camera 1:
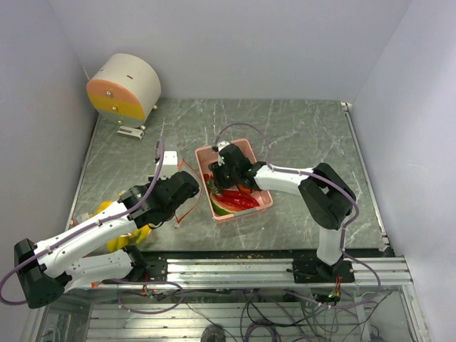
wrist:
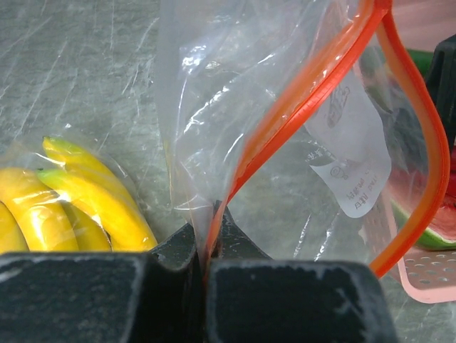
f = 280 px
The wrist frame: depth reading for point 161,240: 0.319 meters
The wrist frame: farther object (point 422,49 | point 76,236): point 422,49
